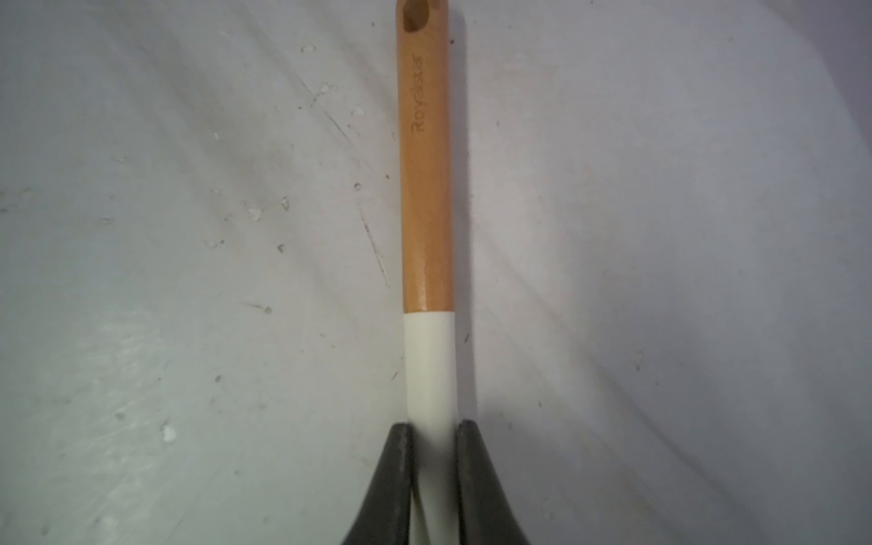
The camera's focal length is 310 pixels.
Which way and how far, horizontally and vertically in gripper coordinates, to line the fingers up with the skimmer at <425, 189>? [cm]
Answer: 0.3 centimetres left, then 6.4 centimetres up
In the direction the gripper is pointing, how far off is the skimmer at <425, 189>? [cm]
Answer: approximately 3.9 centimetres
